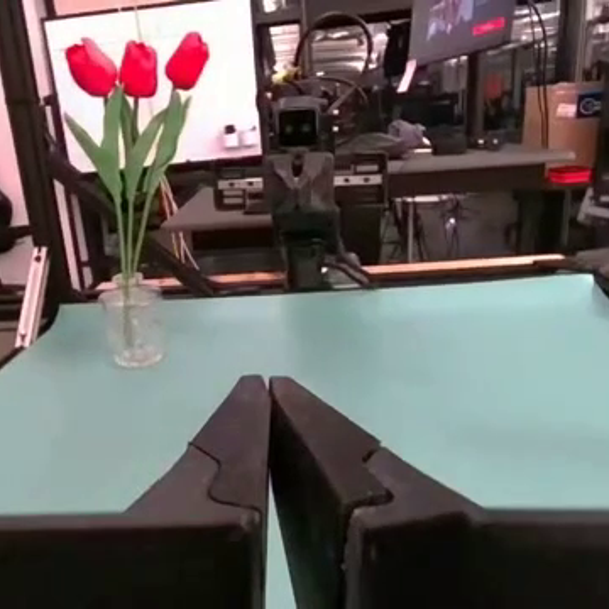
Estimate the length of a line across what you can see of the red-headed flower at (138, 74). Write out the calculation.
True size ≈ 4.3 cm
Opposite edges: (138, 43), (138, 97)
Apparent size = 97 - 43 = 54 px
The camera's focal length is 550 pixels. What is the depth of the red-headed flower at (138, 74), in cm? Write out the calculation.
Depth = focal length * true size / apparent size = 550 * 4.3 / 54 = 43.8 cm
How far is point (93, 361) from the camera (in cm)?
63.4
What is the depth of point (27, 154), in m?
0.739
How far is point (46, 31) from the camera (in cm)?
329.2
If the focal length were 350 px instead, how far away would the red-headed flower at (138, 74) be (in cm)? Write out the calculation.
Depth = focal length * true size / apparent size = 350 * 4.3 / 54 = 27.9 cm
